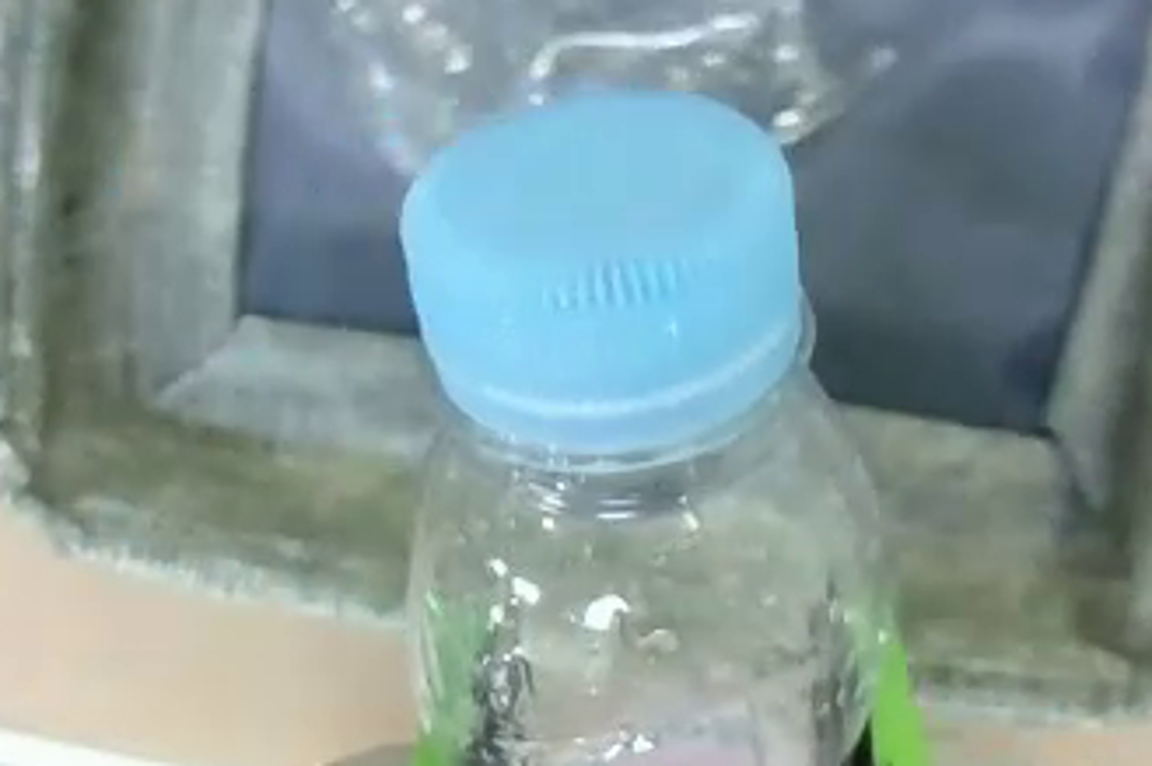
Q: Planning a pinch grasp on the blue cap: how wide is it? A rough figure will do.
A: 0.03 meters
